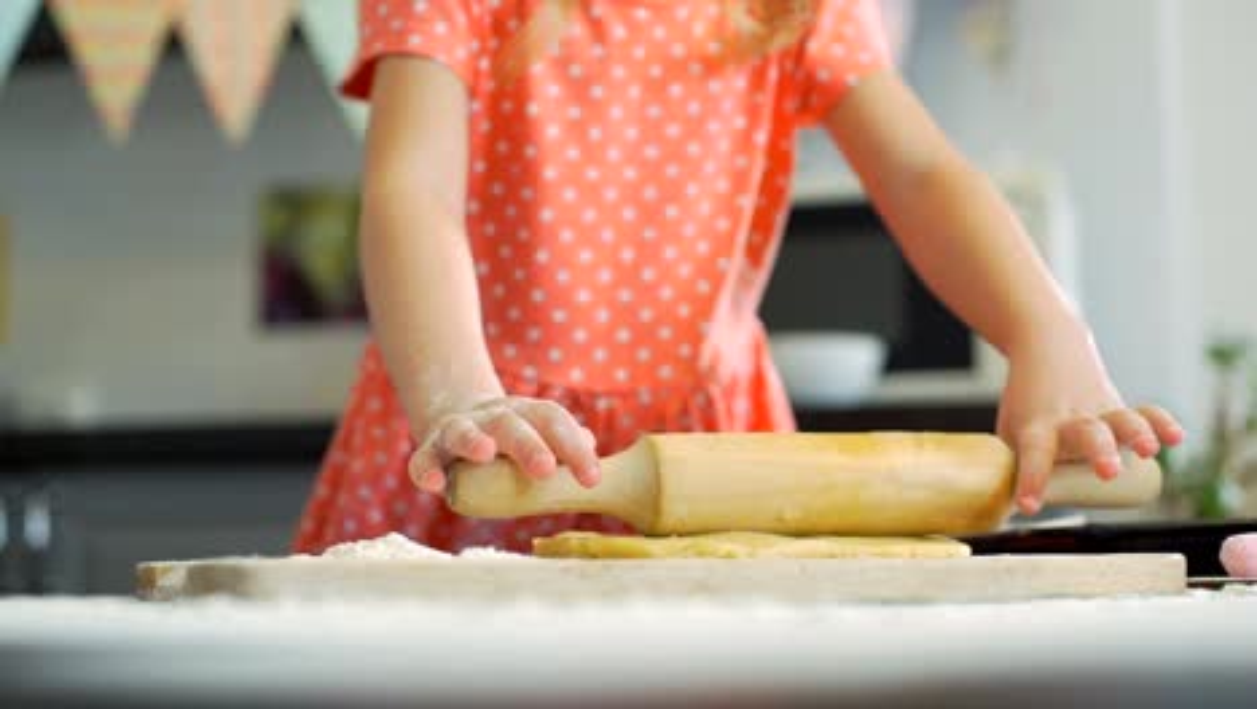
- longest extent of the rolled dough seen at column 748, row 543: 0.7 ft
- measured depth of the rolling pin seen at column 796, row 482: 4.7 ft
- approx. length of the rolling pin seen at column 796, row 482: 1.2 ft
- est. length of the wooden cutting board seen at column 670, row 578: 1.6 ft
